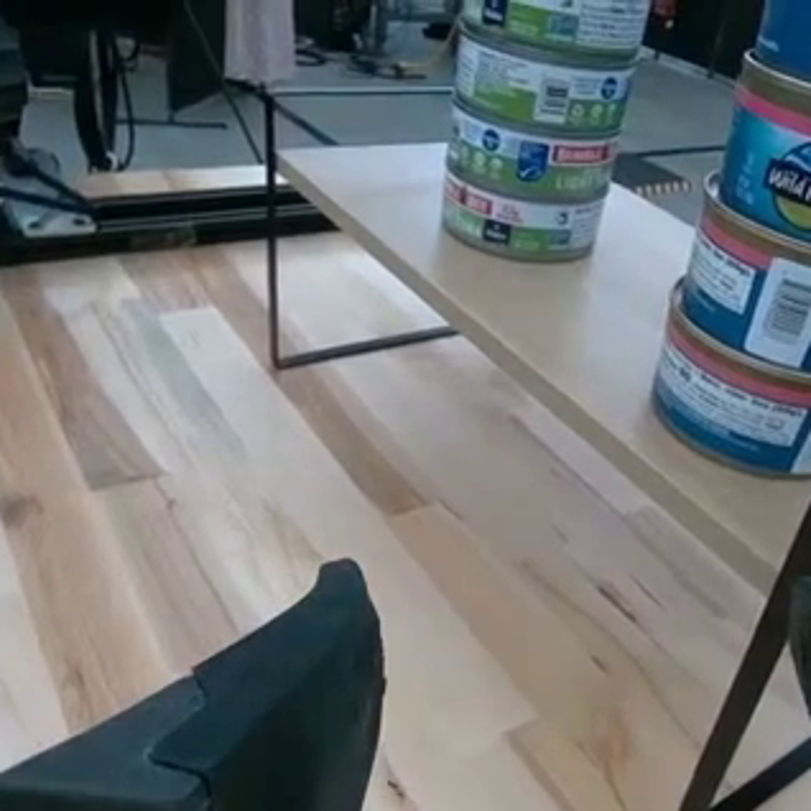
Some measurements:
Question: Estimate depth: the green-labelled tuna tin at pixel (529, 87).
Answer: 36cm

Question: What is the longest measurement of the green-labelled tuna tin at pixel (529, 87)?
Answer: 8cm

